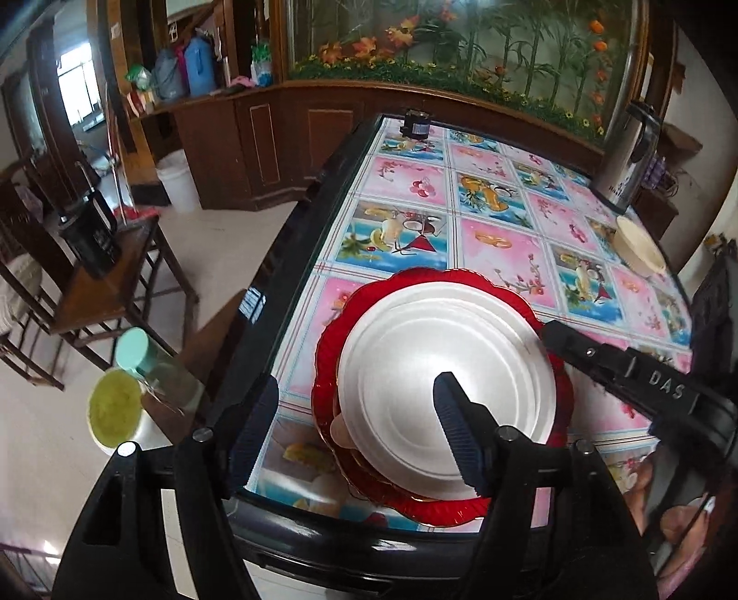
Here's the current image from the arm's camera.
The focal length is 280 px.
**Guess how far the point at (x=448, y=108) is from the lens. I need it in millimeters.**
1020

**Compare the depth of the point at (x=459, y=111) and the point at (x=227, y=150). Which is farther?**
point at (x=227, y=150)

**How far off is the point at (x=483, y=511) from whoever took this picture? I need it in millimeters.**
125

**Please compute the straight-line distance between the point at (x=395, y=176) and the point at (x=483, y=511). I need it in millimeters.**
440

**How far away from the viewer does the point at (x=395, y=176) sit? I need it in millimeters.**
418

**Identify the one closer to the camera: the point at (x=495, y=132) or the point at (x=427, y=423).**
point at (x=427, y=423)

